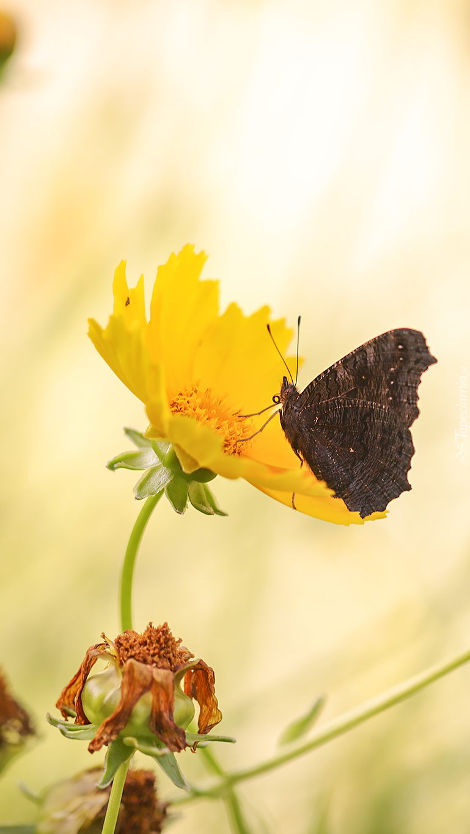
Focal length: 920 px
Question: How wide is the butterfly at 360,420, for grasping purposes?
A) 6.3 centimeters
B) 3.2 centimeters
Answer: B

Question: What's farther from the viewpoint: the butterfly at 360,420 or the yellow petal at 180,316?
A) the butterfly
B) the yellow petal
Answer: A

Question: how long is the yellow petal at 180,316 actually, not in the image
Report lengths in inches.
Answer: 0.9 inches

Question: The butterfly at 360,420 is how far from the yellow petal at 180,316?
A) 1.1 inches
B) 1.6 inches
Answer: B

